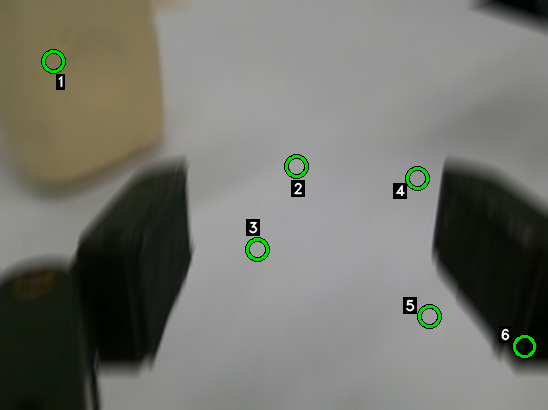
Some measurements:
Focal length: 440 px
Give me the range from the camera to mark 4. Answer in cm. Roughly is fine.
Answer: That's 26 centimetres.
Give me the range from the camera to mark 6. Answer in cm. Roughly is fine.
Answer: It's roughly 8 centimetres from the lens.
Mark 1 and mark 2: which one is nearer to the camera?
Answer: Mark 1 is the nearer one.
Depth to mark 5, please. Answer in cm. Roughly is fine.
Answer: Its depth is about 19 centimetres.
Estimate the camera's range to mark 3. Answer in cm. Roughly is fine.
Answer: About 21 centimetres from the camera.
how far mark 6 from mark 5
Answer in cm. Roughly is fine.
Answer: I'd say 12 centimetres.
